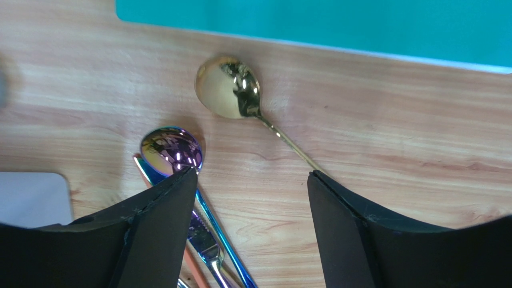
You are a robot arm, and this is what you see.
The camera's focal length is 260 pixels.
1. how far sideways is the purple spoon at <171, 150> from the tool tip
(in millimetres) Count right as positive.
-56
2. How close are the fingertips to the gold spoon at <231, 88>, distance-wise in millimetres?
65
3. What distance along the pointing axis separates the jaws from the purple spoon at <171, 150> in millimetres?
28
